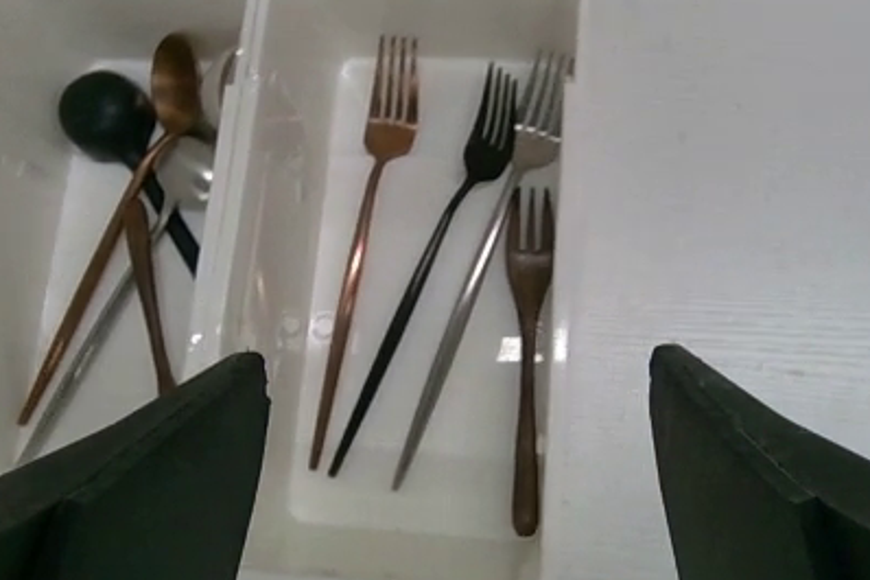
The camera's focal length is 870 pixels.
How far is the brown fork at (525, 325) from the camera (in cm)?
40.9
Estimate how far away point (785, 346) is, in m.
0.401
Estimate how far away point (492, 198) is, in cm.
43.1
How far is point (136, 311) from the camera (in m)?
0.437
